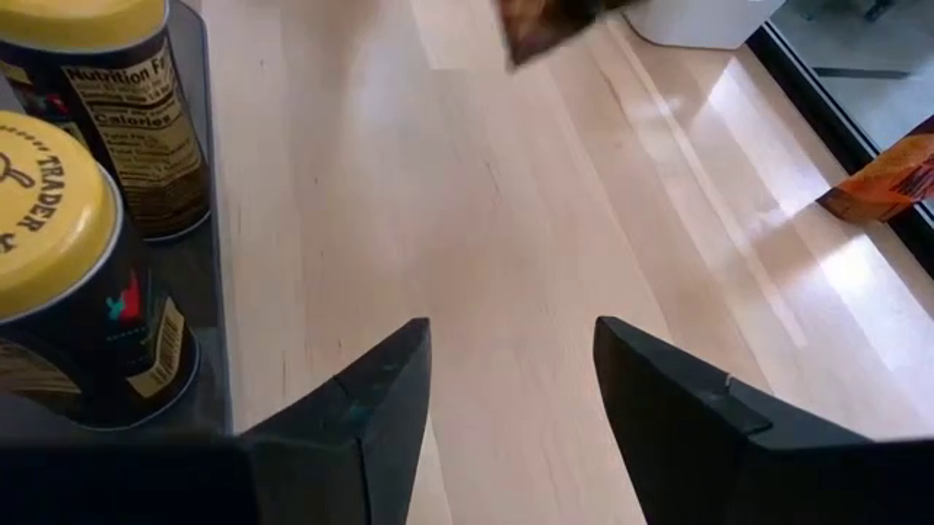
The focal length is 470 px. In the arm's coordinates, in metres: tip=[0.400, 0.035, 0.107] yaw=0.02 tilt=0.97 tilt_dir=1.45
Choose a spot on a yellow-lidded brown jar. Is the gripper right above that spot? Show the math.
Yellow-lidded brown jar: pixel (98, 344)
Going straight down, the gripper lands at: (435, 448)
Gap right in the image ≈ -0.099 m
Gap up in the image ≈ 0.003 m
Image right, in the arm's axes = (cos(yaw), sin(yaw)) = (cos(0.02), sin(0.02)) = (1.000, 0.020)
Image up, in the arm's axes = (-sin(yaw), cos(yaw)) = (-0.020, 1.000)
Move = gap right * image right + gap up * image up = -0.099 * (1.000, 0.020) + 0.003 * (-0.020, 1.000) = (-0.099, 0.001) m
New position = tip + move = (0.400, 0.035) + (-0.099, 0.001) = (0.301, 0.036) m
Distance to move = sqrt((-0.099)^2 + 0.001^2) = 0.099 m
Lined up (within 0.02 m)? 0.099 >= 0.02, so no
